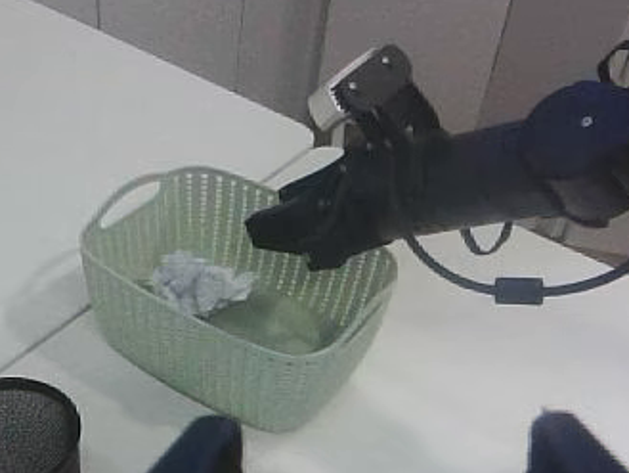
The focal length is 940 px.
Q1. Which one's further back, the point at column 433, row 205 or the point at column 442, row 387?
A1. the point at column 442, row 387

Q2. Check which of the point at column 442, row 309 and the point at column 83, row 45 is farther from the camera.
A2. the point at column 83, row 45

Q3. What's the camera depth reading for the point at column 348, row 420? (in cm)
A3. 68 cm

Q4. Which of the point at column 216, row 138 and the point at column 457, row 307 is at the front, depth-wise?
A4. the point at column 457, row 307

